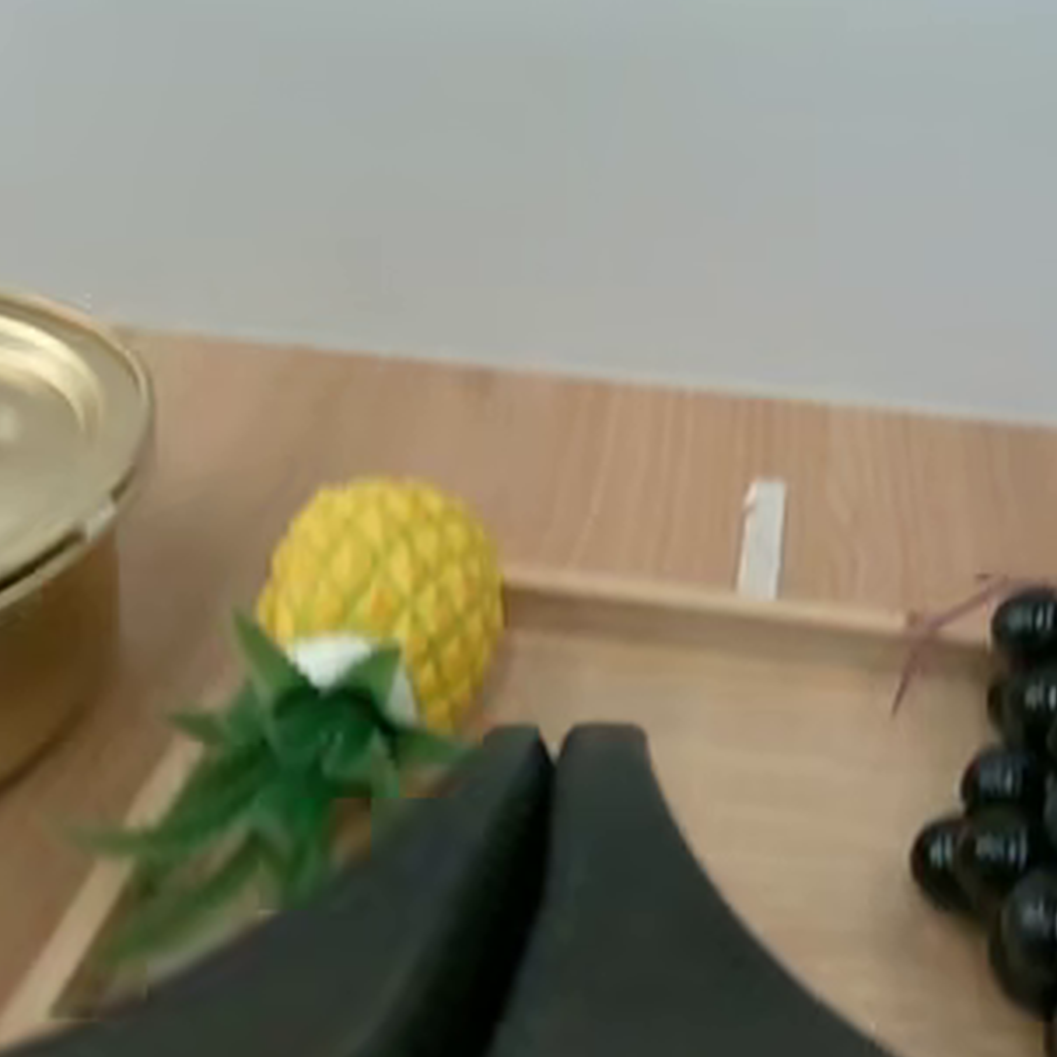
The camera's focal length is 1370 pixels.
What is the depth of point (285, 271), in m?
0.51
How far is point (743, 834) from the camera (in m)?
0.33
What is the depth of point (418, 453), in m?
0.47
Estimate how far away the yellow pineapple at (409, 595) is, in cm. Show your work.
Physical span ≈ 5.5 cm
Edges: (292, 528), (496, 644)
Span in pixels = √((496 - 292)² + (644 - 528)²) = 235 px
Distance = focal length × physical span / span in pixels = 1370 × 5.5 / 235 = 32.1 cm
